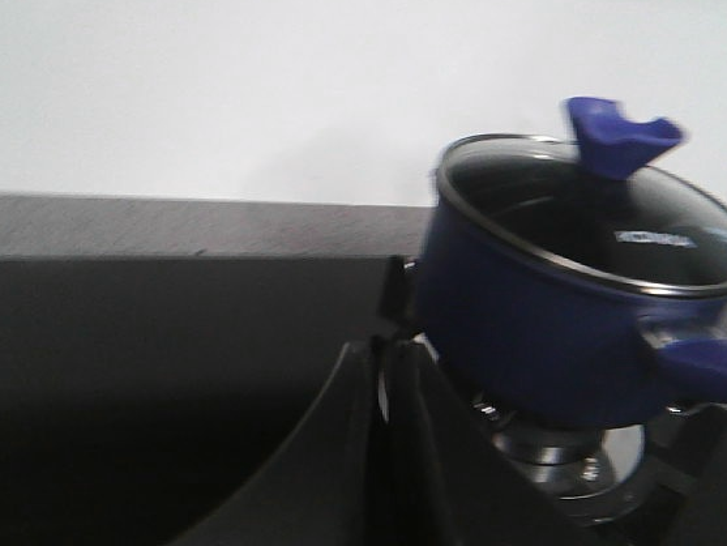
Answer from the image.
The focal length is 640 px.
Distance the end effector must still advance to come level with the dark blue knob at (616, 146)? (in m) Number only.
0.200
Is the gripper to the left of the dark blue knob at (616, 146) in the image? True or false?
true
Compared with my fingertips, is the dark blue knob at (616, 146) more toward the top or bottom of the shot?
top
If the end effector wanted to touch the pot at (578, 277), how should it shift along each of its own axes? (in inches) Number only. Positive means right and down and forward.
[+3.2, +1.9, +5.6]
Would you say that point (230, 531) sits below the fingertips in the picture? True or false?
true
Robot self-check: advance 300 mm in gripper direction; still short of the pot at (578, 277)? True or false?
false
